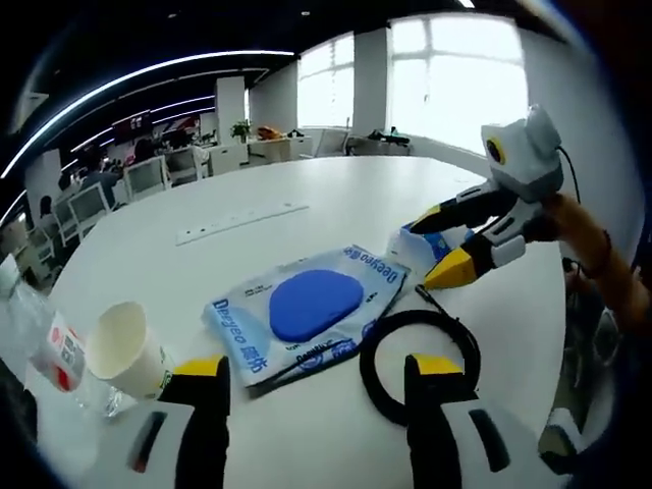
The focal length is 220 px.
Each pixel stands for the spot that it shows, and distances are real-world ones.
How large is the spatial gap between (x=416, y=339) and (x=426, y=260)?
11.3 cm

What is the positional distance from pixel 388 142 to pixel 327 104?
1944 mm

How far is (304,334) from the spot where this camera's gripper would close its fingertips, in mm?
70

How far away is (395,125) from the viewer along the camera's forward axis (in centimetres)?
236.5

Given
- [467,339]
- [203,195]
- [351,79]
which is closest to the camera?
[467,339]

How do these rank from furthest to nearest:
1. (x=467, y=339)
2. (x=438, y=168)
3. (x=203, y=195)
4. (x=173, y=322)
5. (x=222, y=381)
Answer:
(x=438, y=168)
(x=203, y=195)
(x=173, y=322)
(x=467, y=339)
(x=222, y=381)

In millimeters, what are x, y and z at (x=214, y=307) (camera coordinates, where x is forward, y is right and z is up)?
(197, -112, -51)

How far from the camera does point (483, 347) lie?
7.07 inches

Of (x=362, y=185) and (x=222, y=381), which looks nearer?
(x=222, y=381)

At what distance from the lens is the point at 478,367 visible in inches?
5.96

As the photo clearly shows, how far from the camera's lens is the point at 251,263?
1.008 feet

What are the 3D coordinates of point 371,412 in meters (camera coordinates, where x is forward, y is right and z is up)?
(0.140, 0.039, -0.127)

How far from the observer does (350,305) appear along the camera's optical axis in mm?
221

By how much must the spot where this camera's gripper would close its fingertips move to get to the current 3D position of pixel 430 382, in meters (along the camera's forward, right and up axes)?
(-0.049, 0.050, -0.005)

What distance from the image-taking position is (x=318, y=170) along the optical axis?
2.781 ft

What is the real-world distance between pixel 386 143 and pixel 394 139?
0.369 ft

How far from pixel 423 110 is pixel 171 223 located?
2.736m

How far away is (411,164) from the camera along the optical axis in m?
1.153

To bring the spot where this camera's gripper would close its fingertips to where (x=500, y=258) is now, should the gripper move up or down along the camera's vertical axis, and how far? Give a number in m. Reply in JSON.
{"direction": "up", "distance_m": 0.050}

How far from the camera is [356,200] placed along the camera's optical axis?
54.1 centimetres

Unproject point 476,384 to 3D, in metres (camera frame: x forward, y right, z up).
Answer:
(0.141, 0.148, -0.123)

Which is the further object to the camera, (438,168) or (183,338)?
(438,168)

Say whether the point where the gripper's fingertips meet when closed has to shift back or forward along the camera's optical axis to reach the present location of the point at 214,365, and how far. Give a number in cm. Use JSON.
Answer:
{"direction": "back", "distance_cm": 4.2}

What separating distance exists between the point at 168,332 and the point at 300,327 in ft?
0.522

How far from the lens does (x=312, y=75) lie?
3232 millimetres

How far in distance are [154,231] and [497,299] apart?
2.309 ft

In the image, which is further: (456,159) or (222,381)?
(456,159)
